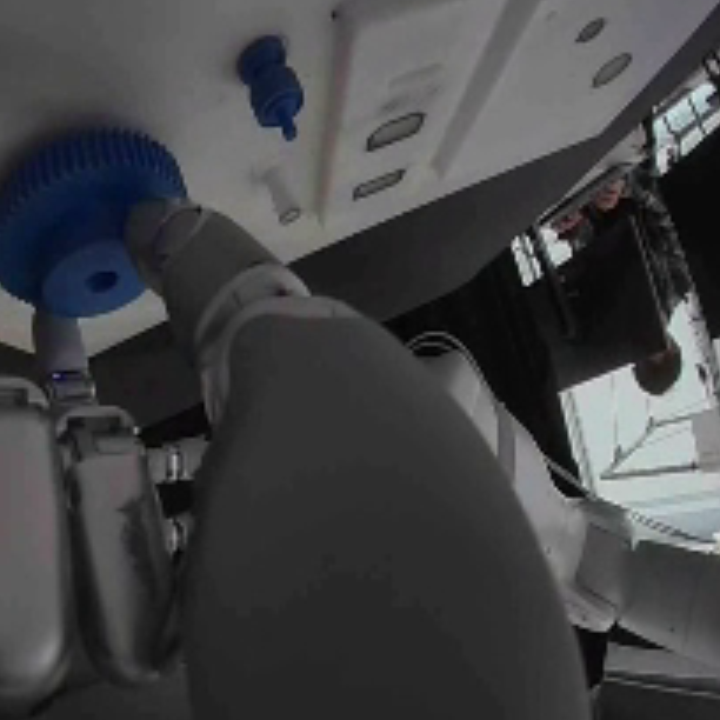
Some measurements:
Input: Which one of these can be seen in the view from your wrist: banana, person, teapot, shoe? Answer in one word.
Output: Person
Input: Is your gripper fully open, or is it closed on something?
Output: It is closed around a blue gear.
Input: If you measured straight from the point at x=510, y=54 to the small blue peg at x=270, y=79 with a ruler, what would you get? Report lengths in m.
Output: 0.097
Input: How far does the gear at x=82, y=224 sit from the point at x=432, y=167? Report lengths in m.
Output: 0.180
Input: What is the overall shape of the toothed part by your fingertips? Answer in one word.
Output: Round
